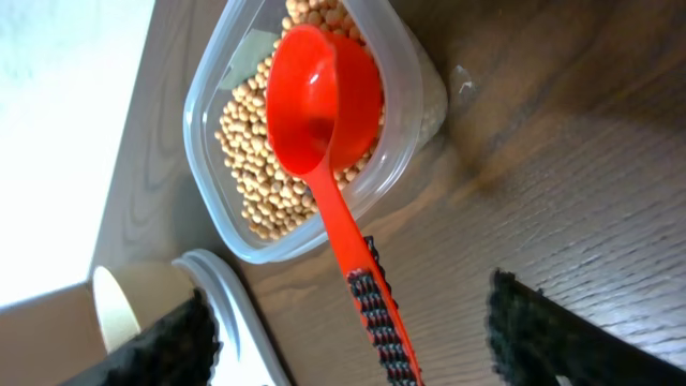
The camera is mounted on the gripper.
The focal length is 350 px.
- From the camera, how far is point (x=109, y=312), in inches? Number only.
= 15.2
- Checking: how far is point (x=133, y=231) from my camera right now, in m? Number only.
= 0.581
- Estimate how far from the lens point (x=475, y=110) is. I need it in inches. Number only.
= 6.8
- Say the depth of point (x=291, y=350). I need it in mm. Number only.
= 326
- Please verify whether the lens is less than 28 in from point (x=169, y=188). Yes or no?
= yes
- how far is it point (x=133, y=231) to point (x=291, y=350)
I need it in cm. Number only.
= 40.3
